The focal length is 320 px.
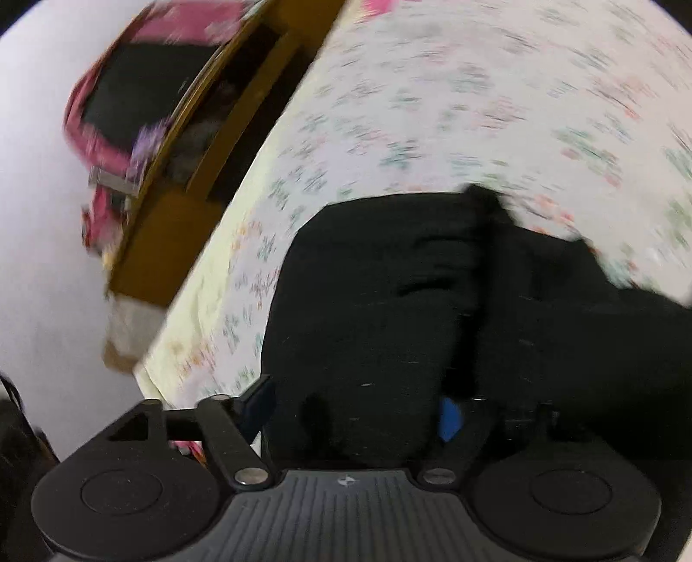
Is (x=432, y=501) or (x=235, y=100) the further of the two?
(x=235, y=100)

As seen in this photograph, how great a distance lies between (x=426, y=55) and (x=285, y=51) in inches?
32.27

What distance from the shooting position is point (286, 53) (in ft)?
2.627

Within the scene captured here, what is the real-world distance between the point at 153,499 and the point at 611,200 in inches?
8.73

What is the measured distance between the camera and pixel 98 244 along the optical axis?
34.83 inches

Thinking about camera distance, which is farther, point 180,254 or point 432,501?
point 180,254

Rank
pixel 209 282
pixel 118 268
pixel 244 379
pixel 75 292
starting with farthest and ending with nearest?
1. pixel 75 292
2. pixel 118 268
3. pixel 209 282
4. pixel 244 379

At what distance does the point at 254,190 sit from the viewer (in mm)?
454

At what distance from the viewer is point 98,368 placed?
1.115m

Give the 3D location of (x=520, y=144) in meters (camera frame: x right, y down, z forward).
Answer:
(0.115, -0.108, 0.175)

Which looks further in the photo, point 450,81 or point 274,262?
point 274,262

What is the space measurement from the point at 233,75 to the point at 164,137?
0.983 feet

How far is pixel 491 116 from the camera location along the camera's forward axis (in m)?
0.195

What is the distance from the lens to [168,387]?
1.317 feet

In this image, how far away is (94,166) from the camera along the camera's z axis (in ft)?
2.359

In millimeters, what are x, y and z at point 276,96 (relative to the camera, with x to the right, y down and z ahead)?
(-241, -686, 884)

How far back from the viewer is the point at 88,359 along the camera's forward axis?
1074 mm

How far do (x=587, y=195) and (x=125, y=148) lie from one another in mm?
1316

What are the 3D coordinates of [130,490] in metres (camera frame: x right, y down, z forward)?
(-0.040, 0.034, 0.041)

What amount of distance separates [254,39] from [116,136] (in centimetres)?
60.8

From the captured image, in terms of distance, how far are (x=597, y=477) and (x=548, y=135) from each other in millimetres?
205

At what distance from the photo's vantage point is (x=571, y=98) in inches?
5.94

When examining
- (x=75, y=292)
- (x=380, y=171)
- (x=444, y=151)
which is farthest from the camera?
(x=75, y=292)
